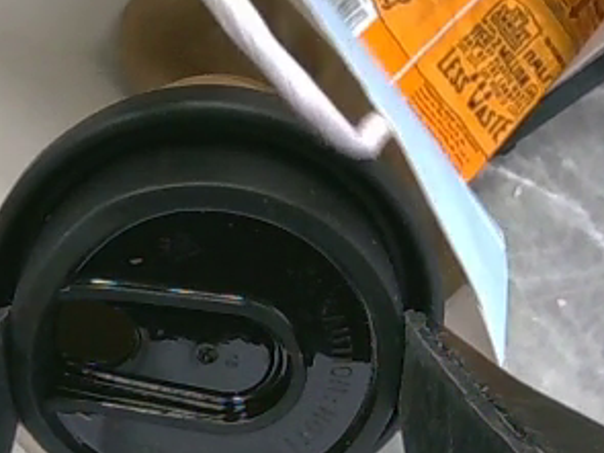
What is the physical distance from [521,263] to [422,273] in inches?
15.78

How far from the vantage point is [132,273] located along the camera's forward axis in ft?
0.449

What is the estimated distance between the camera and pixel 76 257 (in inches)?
5.17

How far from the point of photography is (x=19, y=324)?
134 mm

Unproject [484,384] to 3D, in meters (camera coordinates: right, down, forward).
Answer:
(0.024, 0.021, 0.108)

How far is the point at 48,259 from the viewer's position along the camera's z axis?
13.1 centimetres

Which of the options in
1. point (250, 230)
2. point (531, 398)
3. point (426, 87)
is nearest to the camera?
point (531, 398)

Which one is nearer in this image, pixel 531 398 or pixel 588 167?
pixel 531 398

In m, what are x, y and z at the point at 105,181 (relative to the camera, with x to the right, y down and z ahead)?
(-0.034, -0.008, 0.135)

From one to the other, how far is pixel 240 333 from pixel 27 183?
46mm

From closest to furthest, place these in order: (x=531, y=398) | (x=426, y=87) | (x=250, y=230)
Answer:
(x=531, y=398), (x=250, y=230), (x=426, y=87)

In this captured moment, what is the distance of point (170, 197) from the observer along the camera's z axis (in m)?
0.129

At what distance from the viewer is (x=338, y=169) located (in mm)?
142

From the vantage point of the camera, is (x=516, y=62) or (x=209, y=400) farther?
(x=516, y=62)

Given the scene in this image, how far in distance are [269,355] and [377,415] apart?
23 millimetres

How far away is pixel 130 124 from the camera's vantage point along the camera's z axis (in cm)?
13.7

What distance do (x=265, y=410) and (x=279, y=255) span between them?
3.0 centimetres

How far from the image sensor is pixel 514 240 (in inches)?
21.02

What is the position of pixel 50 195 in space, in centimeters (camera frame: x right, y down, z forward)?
(-4.5, -0.5, 14.0)

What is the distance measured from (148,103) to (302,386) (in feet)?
0.187

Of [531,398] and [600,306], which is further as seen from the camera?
[600,306]

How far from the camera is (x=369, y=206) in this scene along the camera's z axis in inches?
5.70

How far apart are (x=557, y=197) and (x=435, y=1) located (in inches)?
6.40
